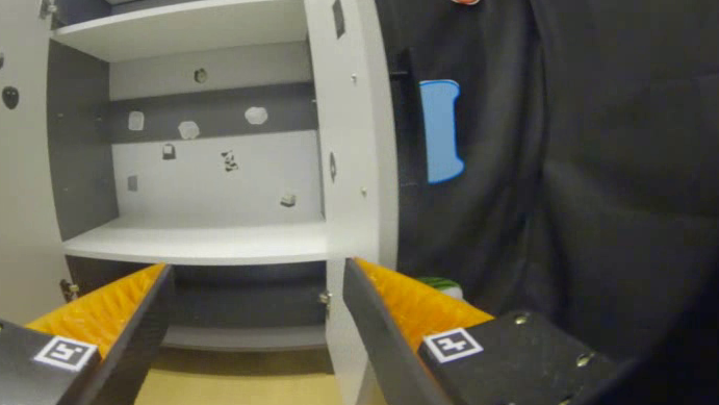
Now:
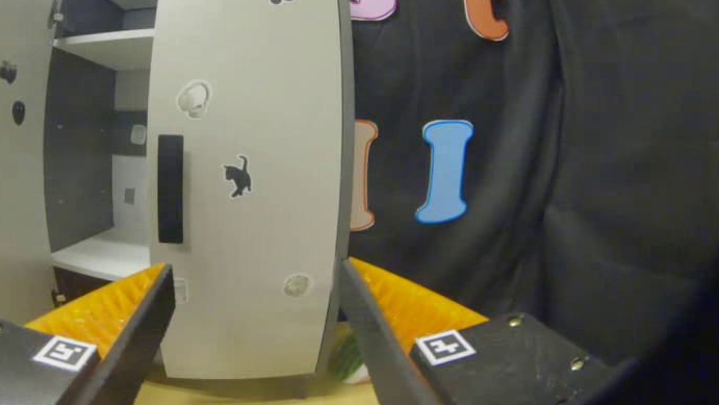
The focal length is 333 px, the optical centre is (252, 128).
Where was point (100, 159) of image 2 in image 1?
[100, 149]
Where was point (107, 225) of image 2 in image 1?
[113, 214]
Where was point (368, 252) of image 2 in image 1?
hidden
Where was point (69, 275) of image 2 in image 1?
[81, 261]
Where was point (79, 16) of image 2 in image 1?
[72, 9]
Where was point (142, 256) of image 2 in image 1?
[150, 239]
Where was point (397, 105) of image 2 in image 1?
hidden
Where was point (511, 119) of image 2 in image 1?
[495, 78]
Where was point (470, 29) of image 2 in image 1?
out of view
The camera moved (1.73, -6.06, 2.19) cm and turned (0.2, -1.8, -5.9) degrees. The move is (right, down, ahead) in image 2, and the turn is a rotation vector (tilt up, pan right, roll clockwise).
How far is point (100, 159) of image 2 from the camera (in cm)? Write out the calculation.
In image 1: (100, 149)
Lens distortion: too large to triangulate
Estimated depth ≈ 70.9 cm
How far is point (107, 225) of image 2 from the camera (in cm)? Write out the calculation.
In image 1: (113, 214)
Lens distortion: too large to triangulate
Estimated depth ≈ 73.9 cm
